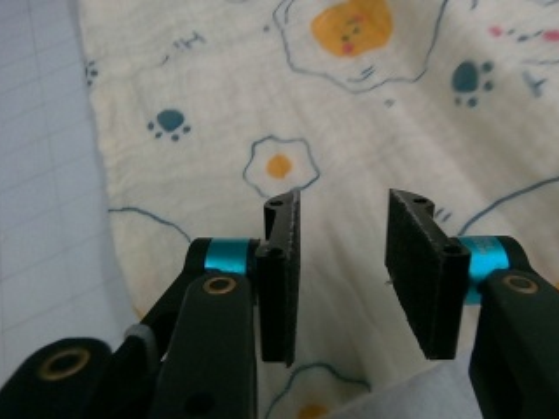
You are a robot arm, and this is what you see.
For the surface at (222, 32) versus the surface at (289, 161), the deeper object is the surface at (222, 32).
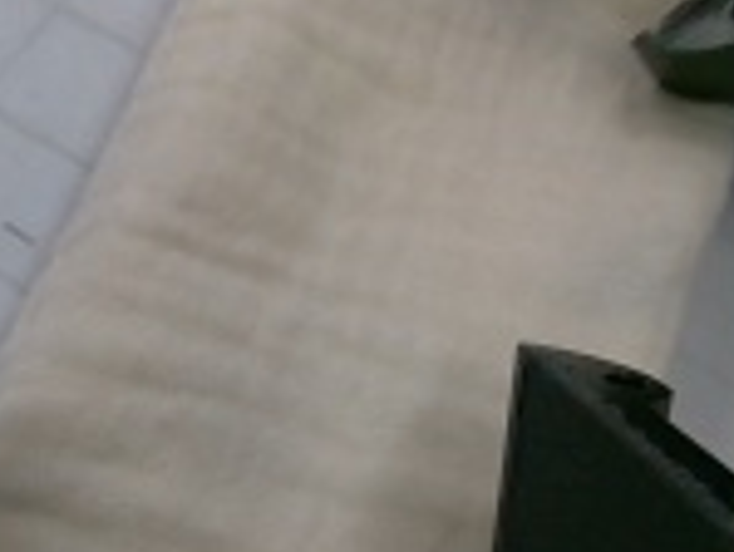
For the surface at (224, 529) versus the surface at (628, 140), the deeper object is the surface at (628, 140).
